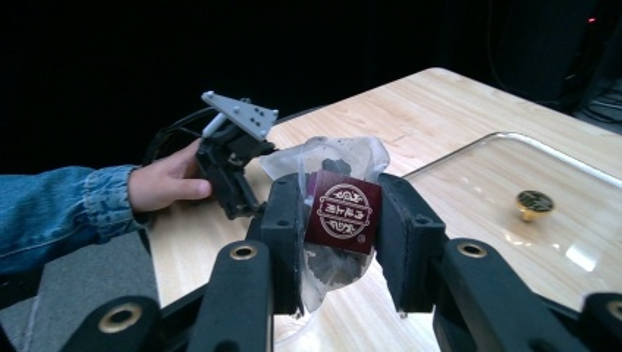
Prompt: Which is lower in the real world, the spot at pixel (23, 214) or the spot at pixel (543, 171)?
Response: spot at pixel (543, 171)

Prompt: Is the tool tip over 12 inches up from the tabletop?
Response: no

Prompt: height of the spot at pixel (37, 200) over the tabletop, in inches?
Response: 3.4

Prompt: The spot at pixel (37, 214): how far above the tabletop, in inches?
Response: 2.9

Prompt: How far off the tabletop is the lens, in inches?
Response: 11.1

